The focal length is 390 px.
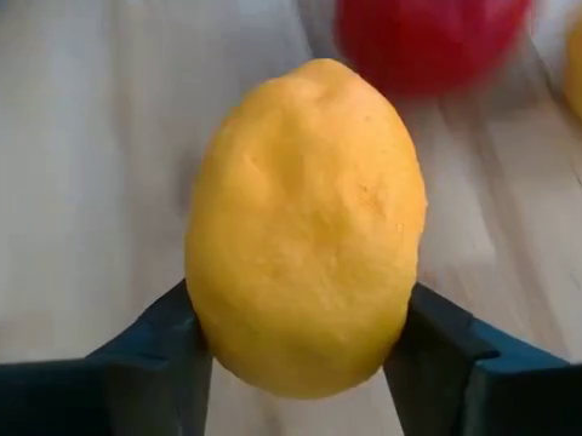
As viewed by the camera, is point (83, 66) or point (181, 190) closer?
point (181, 190)

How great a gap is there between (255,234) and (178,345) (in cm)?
2.3

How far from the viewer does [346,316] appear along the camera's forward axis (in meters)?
0.073

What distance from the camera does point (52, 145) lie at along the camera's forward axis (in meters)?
0.188

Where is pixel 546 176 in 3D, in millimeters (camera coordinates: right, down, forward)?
(94, -15, 151)

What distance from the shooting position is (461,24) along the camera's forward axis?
4.44 inches

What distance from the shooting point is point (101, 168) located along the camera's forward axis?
0.180m

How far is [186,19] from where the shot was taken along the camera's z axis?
0.199 metres

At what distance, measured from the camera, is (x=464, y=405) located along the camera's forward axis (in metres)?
0.064

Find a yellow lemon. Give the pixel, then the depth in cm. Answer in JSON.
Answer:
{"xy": [304, 230], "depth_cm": 7.2}

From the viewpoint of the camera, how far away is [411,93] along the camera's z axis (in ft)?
0.455

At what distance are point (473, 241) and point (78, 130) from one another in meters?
0.185

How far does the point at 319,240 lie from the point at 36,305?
0.152 m

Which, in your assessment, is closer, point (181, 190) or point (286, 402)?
point (286, 402)

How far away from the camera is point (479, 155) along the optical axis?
0.156 meters

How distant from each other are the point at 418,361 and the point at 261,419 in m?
0.083

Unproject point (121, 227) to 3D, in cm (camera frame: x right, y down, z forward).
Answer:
(-7.5, 0.4, 16.9)
